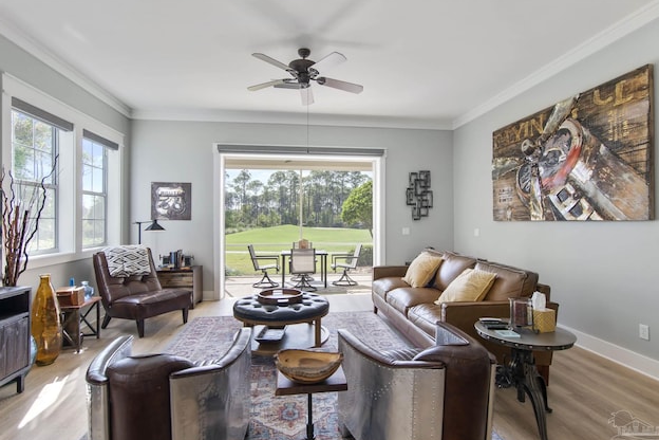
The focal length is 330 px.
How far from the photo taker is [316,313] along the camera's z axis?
114 inches

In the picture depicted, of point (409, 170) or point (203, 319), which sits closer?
point (203, 319)

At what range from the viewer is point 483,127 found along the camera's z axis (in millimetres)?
4881

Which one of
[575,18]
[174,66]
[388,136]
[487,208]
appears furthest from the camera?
[388,136]

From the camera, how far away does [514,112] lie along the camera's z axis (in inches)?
165

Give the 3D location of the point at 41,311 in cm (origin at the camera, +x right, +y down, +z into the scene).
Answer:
(-251, 80, 289)

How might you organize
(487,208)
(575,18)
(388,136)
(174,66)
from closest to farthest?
1. (575,18)
2. (174,66)
3. (487,208)
4. (388,136)

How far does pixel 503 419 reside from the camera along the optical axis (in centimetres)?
209

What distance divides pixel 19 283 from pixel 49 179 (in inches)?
47.1

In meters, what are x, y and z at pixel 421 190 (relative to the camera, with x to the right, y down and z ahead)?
(1.58, -0.50, 5.65)

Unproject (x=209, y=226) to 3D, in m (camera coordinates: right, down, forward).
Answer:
(-1.89, 0.11, 5.21)

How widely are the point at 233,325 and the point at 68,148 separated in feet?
9.13

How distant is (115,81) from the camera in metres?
4.04

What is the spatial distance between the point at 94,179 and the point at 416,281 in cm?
442

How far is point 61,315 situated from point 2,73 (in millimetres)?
2208

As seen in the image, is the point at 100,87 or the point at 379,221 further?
the point at 379,221

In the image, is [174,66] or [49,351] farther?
[174,66]

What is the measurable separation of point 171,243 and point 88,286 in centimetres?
143

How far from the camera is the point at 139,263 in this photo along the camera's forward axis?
4.09 metres

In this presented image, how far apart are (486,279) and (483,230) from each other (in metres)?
2.28

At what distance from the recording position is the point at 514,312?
2142mm

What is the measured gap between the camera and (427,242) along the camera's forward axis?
18.6ft

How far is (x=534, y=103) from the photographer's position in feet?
12.7
